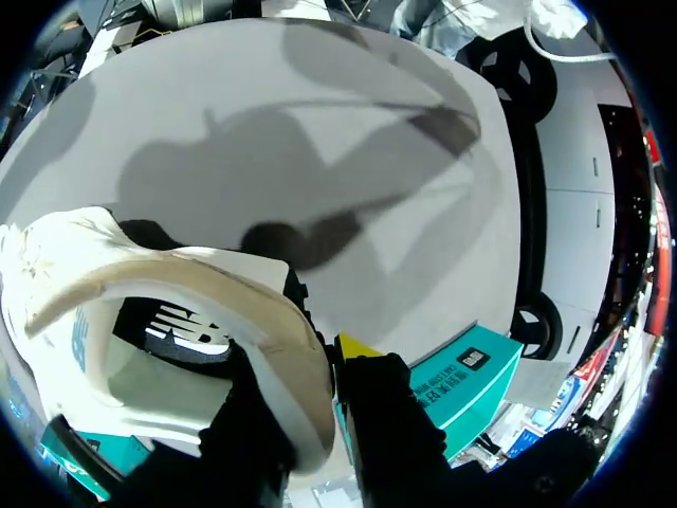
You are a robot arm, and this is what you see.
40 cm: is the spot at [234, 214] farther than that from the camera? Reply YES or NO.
NO

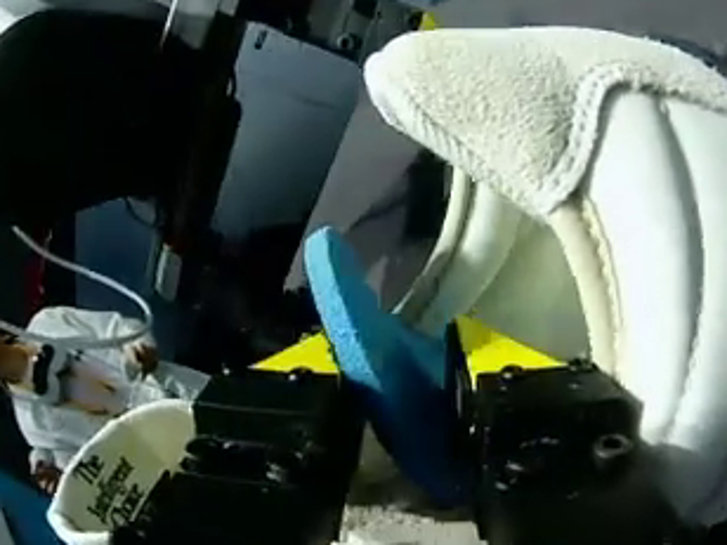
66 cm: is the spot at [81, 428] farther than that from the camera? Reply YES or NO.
YES

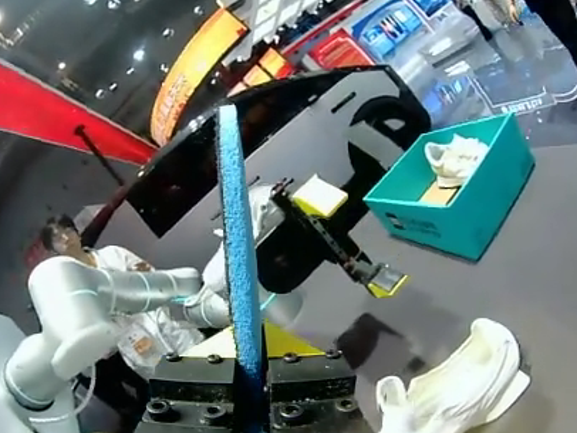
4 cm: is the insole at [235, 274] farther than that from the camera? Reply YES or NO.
YES

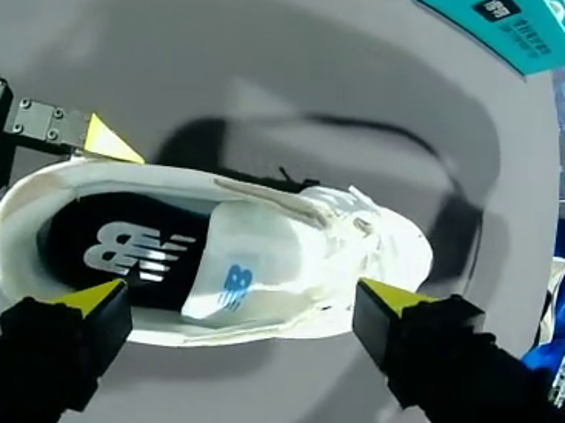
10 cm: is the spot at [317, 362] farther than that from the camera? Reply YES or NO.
YES

